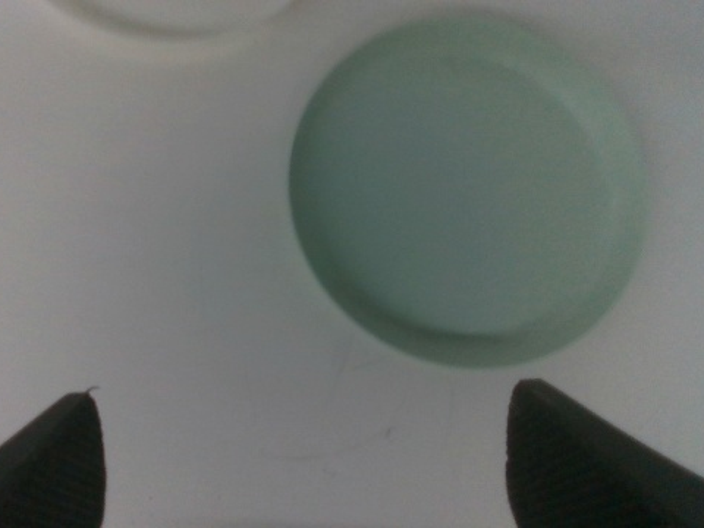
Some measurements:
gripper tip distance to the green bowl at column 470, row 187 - 260 millimetres
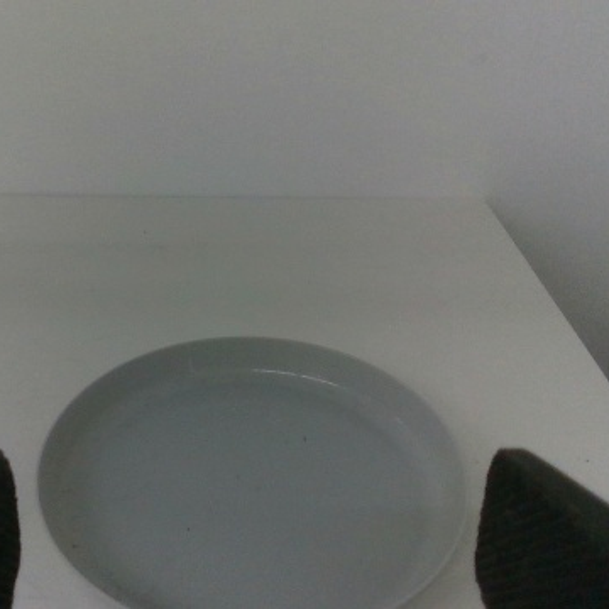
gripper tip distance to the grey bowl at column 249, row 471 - 242 millimetres
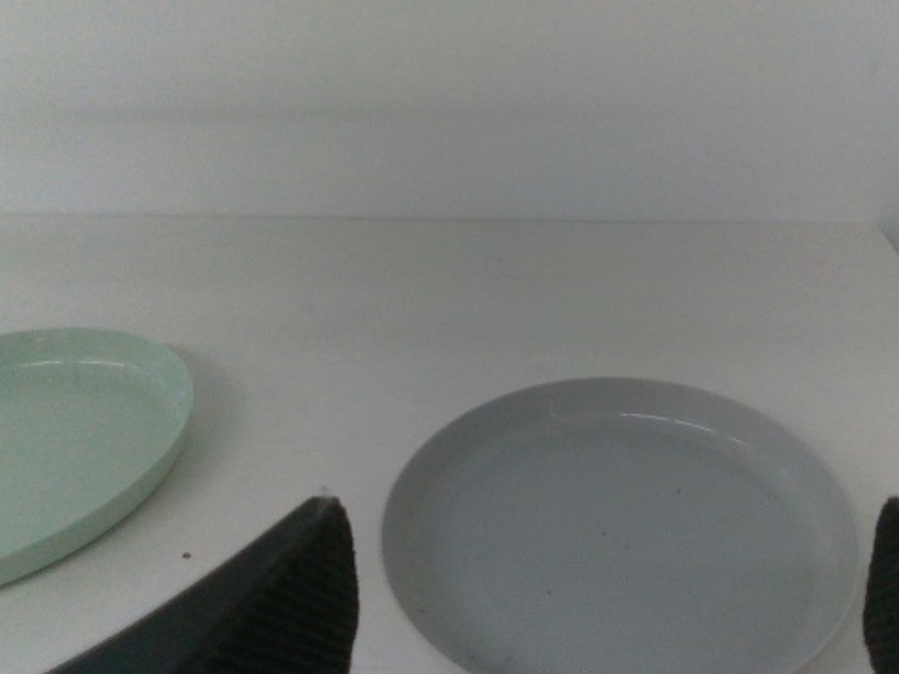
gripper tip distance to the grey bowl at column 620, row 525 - 242 millimetres
